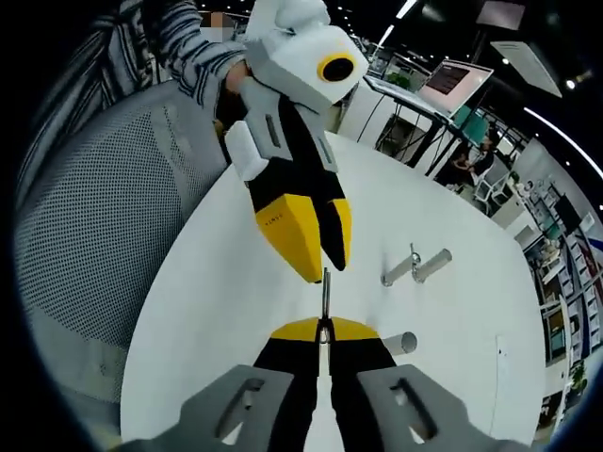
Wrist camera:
| estimated depth of the spot at [411, 206] (cm) | 36.9 |
| camera depth of the spot at [366, 159] (cm) | 42.8 |
| the spot at [189, 175] camera depth (cm) | 22.4 |
| camera-to-spot at [290, 71] distance (cm) | 9.6 |
| the spot at [474, 172] depth estimate (cm) | 159.6 |
